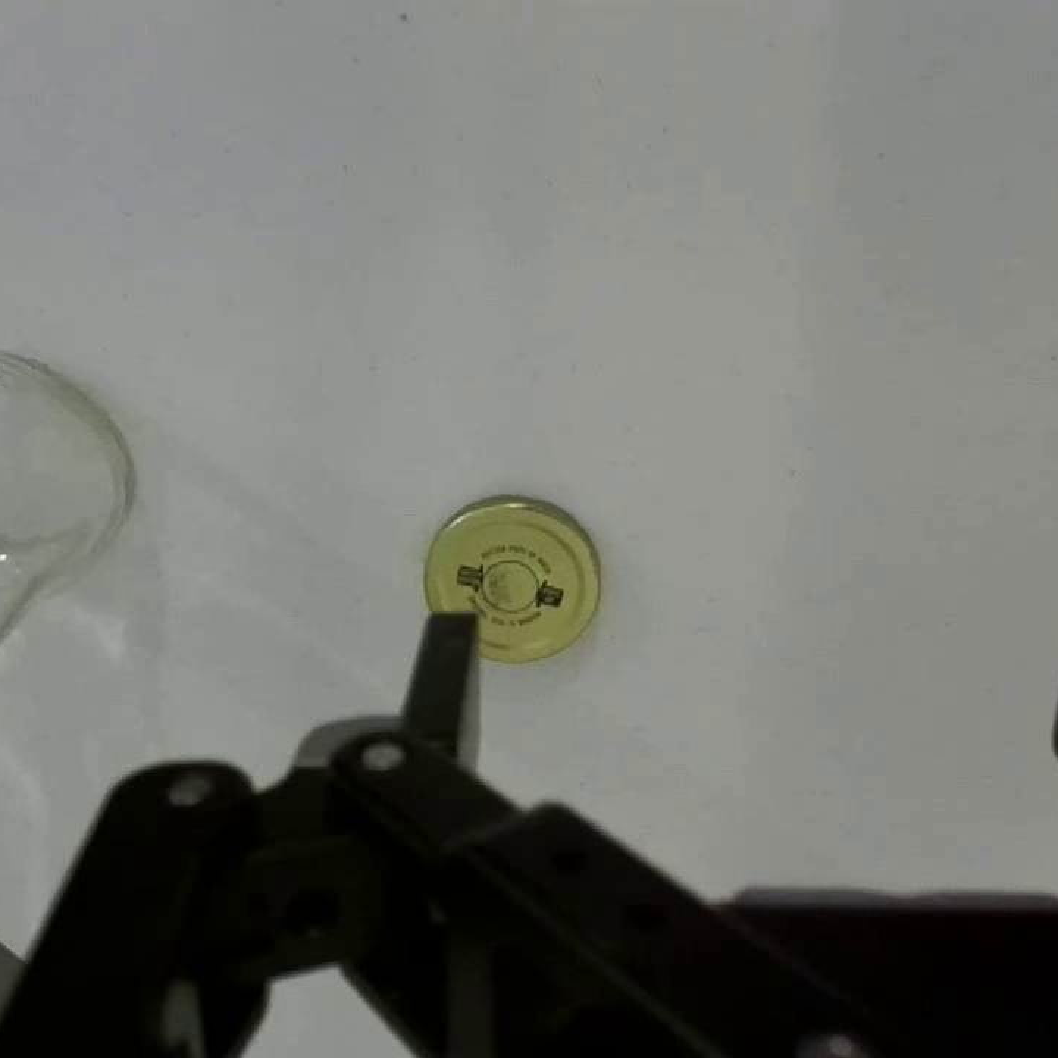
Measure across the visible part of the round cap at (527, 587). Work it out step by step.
Real size ≈ 6.6 cm
Opposite edges: (451, 517), (580, 635)
Size in the image = √((580 − 451)² + (635 − 517)²) = 175 px
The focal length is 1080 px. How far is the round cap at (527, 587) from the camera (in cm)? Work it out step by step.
Distance from the camera = focal length × real size ÷ size in the image = 1080 × 6.6 ÷ 175 = 40.7 cm
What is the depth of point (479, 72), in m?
0.339
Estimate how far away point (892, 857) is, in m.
0.458
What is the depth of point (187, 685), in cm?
43.7
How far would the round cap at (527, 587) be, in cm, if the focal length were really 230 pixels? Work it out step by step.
Distance from the camera = focal length × real size ÷ size in the image = 230 × 6.6 ÷ 175 = 8.7 cm
